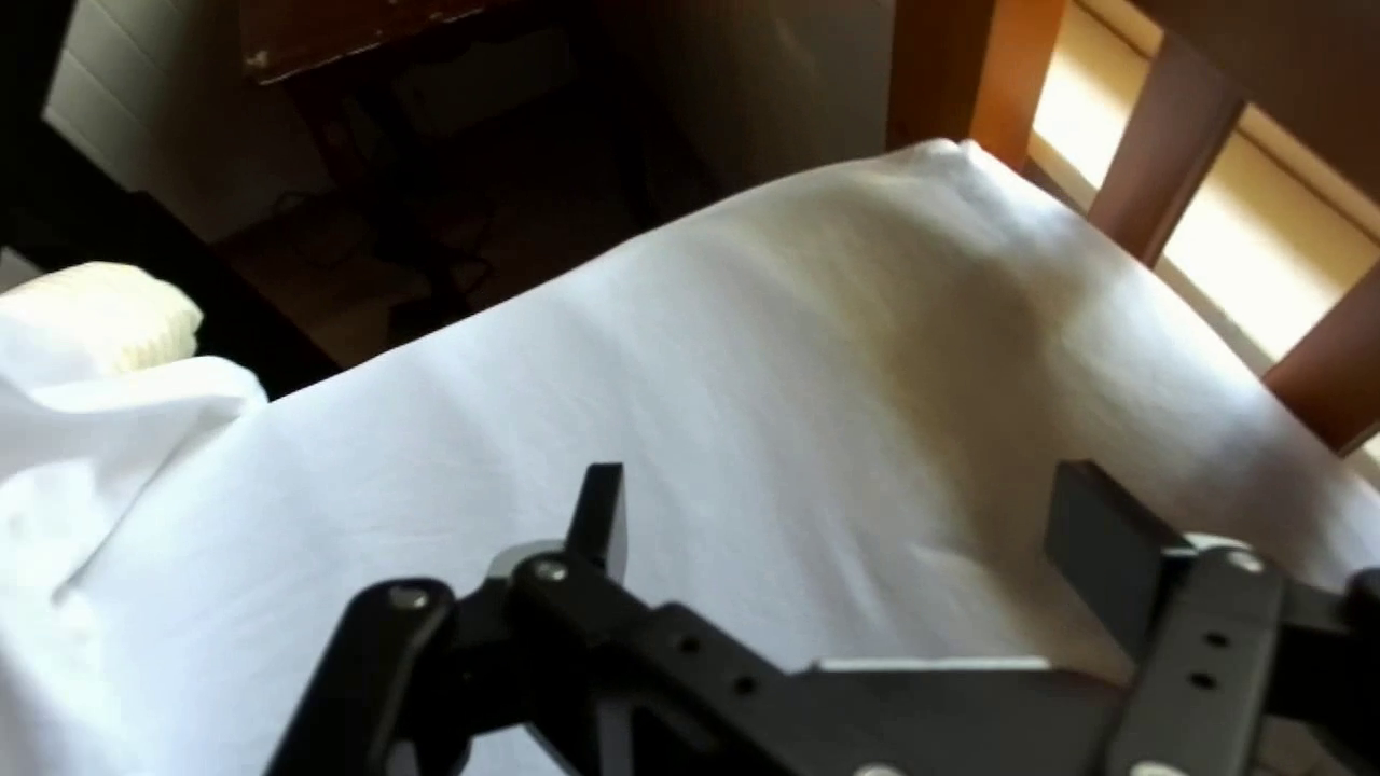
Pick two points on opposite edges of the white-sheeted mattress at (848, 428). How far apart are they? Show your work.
Real span ≈ 37.8 cm
Edge pixels: (131, 514), (1256, 380)
Span in pixels = √((1256 - 131)² + (514 - 380)²) = 1133 px
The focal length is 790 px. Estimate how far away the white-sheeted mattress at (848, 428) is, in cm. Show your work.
Distance = focal length · real span / span in pixels = 790 · 37.8 / 1133 = 26.4 cm
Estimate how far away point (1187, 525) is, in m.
0.224
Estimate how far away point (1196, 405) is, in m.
0.241
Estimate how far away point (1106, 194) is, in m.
0.310
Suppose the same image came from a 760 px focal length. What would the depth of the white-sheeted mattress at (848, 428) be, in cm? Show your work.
Distance = focal length · real span / span in pixels = 760 · 37.8 / 1133 = 25.4 cm
